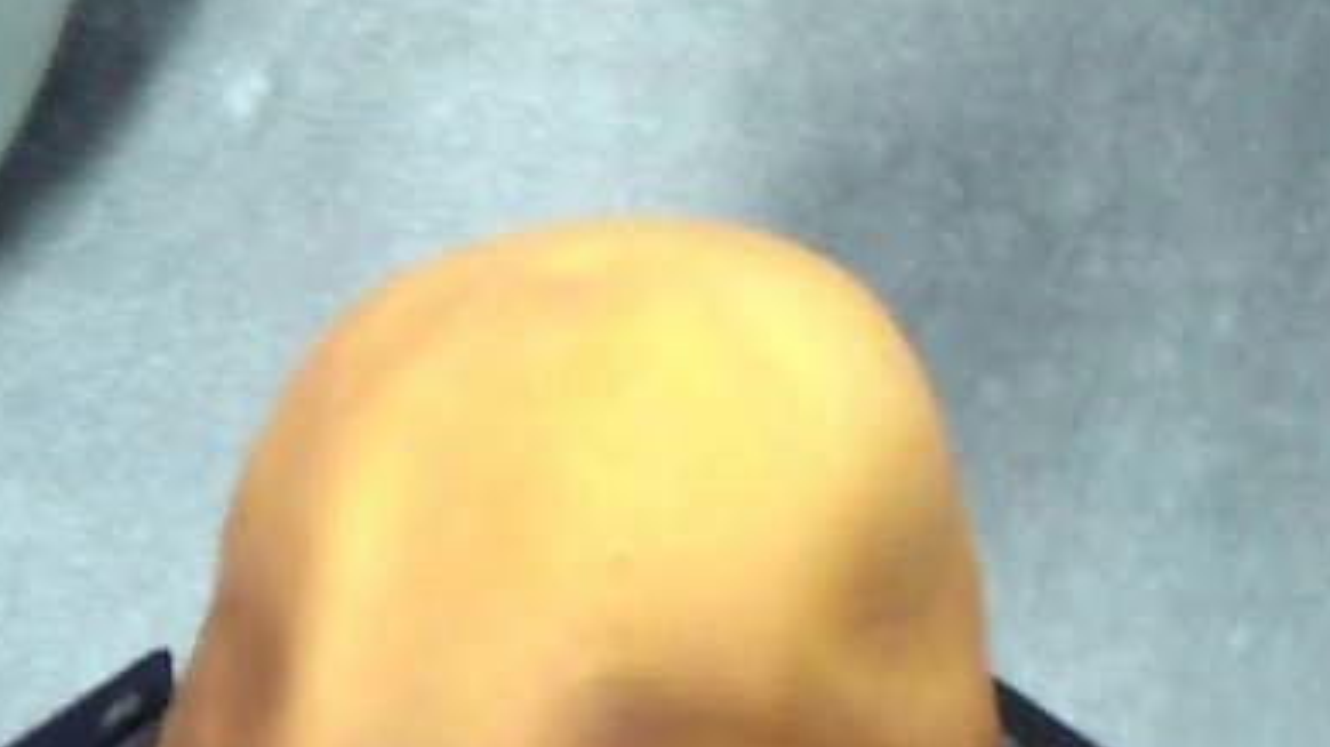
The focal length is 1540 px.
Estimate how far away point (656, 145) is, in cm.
26.2
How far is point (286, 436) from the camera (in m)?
0.103
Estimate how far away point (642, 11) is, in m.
0.263
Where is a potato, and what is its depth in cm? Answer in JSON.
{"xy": [577, 673], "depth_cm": 8.4}
